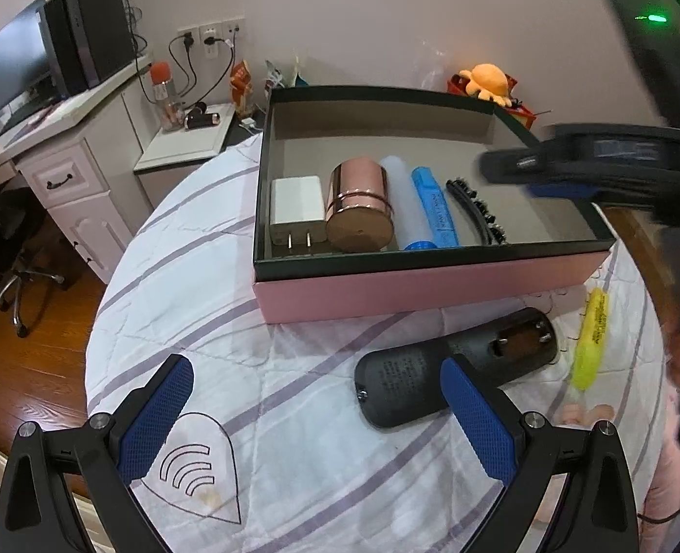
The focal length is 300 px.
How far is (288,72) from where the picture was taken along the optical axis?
870mm

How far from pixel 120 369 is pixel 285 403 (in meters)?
0.11

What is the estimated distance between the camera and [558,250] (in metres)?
0.16

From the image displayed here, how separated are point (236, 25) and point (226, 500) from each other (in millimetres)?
1180

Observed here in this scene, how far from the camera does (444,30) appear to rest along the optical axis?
0.78 metres

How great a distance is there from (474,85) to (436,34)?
241mm

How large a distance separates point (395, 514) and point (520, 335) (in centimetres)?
13.6

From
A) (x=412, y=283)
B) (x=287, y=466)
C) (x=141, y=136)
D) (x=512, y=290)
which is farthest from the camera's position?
(x=141, y=136)

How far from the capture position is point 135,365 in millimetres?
150

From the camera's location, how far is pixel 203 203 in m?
0.24

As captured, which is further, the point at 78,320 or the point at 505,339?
the point at 78,320

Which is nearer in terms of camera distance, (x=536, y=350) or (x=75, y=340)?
(x=536, y=350)

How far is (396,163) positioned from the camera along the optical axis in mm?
238

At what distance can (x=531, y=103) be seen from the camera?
1.02m

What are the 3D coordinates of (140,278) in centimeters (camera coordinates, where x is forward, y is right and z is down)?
(18.8, -14.8, 0.3)

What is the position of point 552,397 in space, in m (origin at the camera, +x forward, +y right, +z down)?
(0.156, 0.149, 0.083)

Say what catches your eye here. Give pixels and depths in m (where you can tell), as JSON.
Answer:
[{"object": "blue marker", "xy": [434, 214], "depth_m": 0.221}, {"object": "white plug", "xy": [296, 210], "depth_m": 0.201}, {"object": "blue cap", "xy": [420, 246]}, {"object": "shallow box", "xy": [429, 285], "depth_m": 0.168}, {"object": "black hair clip", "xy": [476, 212], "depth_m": 0.228}, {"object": "yellow marker", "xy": [591, 339]}]

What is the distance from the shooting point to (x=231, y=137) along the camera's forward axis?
86.4cm
